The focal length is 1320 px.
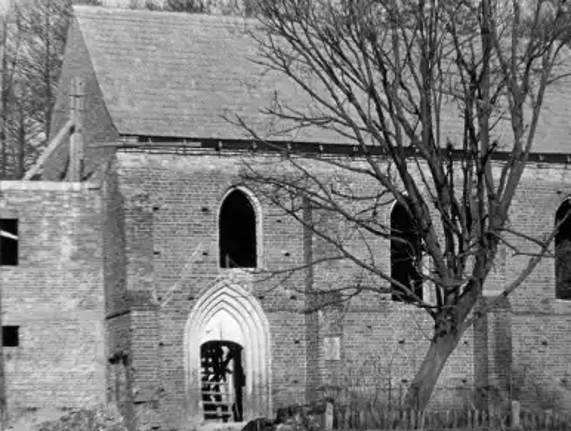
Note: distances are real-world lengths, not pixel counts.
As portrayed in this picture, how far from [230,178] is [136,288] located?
10.8 ft

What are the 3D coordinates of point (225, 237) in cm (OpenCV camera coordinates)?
(-146, 54, 3219)

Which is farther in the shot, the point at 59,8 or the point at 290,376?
the point at 59,8

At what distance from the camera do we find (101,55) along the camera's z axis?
31217mm

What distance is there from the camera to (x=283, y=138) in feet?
98.2

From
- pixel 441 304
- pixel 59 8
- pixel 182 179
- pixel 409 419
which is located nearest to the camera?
pixel 409 419

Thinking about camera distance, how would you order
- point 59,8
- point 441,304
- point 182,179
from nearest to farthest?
1. point 441,304
2. point 182,179
3. point 59,8

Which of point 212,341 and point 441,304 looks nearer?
point 441,304

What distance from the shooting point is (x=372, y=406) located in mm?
19709

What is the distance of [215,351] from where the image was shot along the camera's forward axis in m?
31.2

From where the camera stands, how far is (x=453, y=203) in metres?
20.0

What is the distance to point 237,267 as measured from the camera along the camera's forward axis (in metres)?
30.2

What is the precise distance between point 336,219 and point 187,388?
519cm

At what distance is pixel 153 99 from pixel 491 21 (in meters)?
12.1

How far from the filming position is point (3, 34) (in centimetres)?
3688

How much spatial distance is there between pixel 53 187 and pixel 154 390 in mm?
5341

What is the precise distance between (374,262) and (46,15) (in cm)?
1529

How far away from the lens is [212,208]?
98.1 feet

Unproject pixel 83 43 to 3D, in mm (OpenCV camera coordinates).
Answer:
(-4836, -4110, 31779)

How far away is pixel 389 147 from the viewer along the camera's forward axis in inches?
787

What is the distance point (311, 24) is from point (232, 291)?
10.3 metres

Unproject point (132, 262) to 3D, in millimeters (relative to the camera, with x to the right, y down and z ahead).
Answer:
(-3355, 1038, 28996)
